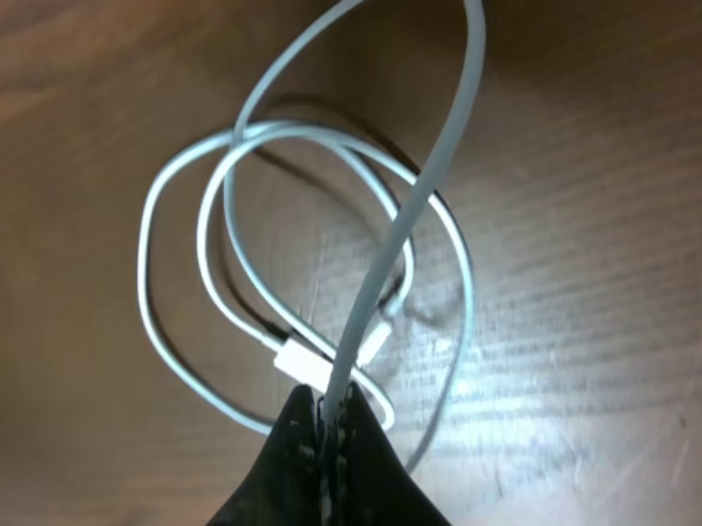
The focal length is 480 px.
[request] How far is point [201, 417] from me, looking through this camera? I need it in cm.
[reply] 19.5 cm.
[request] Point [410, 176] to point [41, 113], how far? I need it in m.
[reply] 0.132 m.
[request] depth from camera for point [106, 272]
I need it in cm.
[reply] 17.8 cm.
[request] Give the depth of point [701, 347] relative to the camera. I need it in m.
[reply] 0.152 m.
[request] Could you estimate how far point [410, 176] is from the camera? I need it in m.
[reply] 0.147 m.
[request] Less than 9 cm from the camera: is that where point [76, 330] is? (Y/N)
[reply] N.
